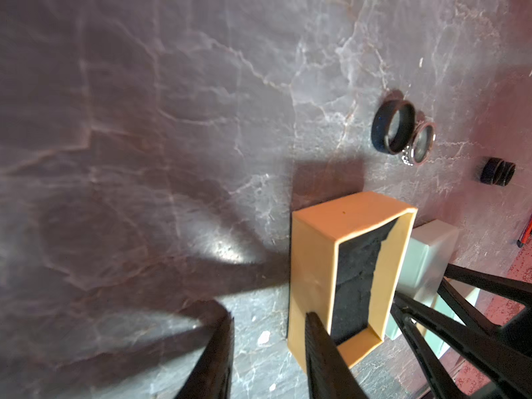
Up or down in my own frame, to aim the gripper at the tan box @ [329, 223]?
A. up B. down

A. up

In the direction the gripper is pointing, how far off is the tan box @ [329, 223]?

1.0 cm

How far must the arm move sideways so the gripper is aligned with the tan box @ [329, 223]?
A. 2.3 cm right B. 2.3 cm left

A. 2.3 cm right

